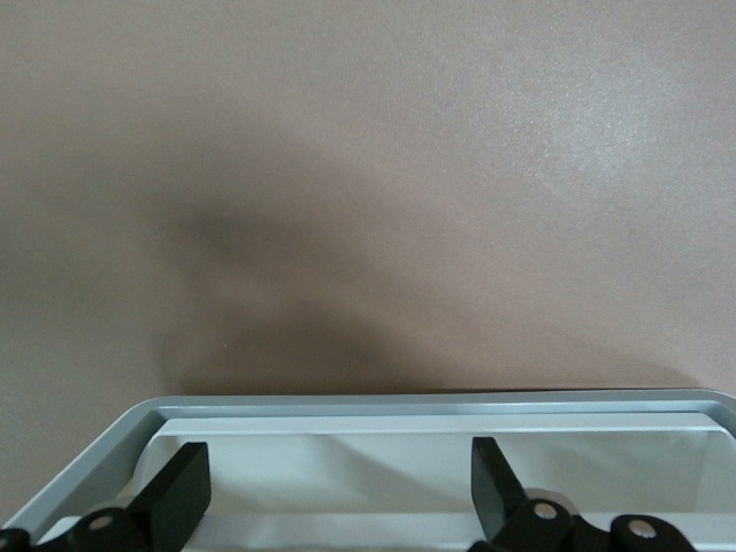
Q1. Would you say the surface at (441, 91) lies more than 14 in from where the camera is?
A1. nope

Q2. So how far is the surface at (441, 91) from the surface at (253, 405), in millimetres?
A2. 157

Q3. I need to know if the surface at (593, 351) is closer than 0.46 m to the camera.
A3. yep

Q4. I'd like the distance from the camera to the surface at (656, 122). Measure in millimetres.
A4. 175

